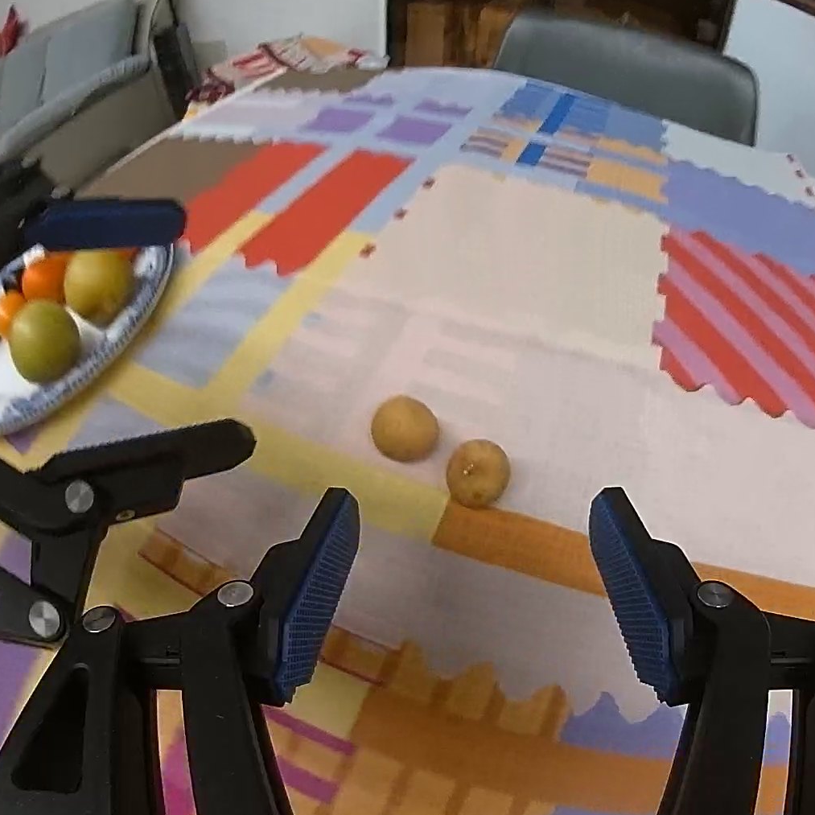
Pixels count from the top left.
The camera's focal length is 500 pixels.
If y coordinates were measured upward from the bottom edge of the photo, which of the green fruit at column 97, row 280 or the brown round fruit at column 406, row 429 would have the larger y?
the green fruit
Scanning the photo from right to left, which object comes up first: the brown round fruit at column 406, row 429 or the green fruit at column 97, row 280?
the brown round fruit
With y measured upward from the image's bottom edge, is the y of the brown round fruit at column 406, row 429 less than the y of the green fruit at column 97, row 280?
yes
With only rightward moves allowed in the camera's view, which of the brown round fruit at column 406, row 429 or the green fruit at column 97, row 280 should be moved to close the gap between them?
the green fruit
